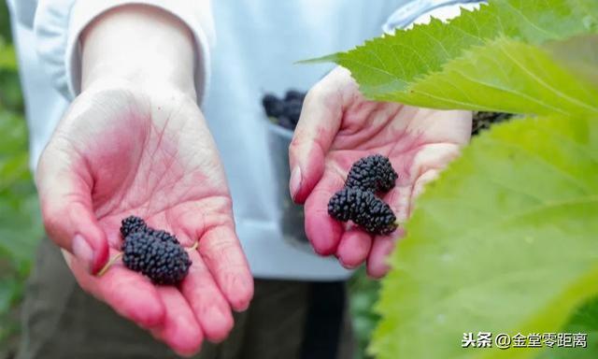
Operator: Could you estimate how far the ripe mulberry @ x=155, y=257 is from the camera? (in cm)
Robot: Roughly 46.9 centimetres
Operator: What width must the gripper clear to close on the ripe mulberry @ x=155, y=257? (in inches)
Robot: Roughly 0.8 inches
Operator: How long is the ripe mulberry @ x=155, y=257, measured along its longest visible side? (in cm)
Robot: Roughly 2.9 centimetres
